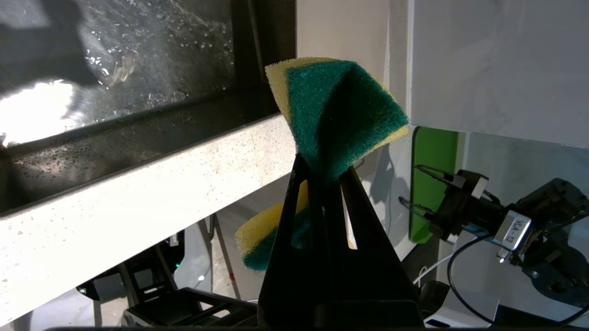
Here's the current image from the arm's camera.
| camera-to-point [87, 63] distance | 45 cm |
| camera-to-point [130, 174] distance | 33 cm |
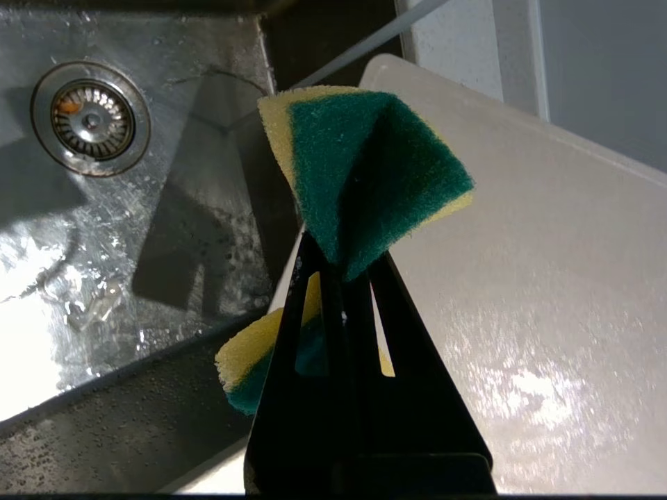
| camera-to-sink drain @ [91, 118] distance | 46 cm |
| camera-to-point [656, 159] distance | 49 cm |
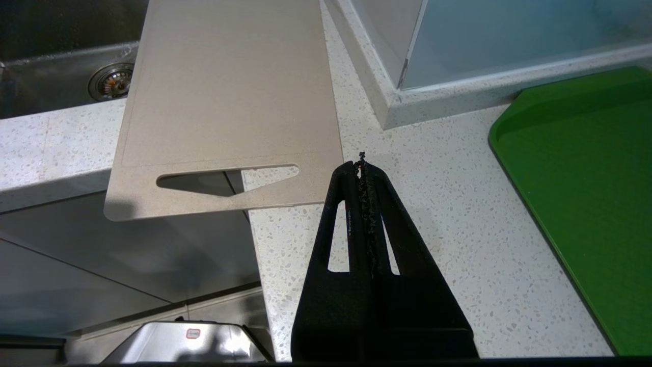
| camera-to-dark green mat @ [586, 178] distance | 35 cm |
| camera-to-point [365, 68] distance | 39 cm |
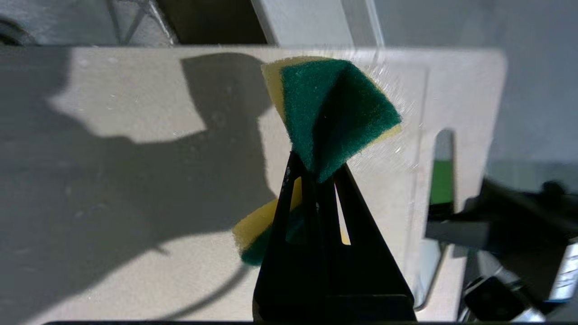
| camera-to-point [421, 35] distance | 42 cm |
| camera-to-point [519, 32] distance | 36 cm |
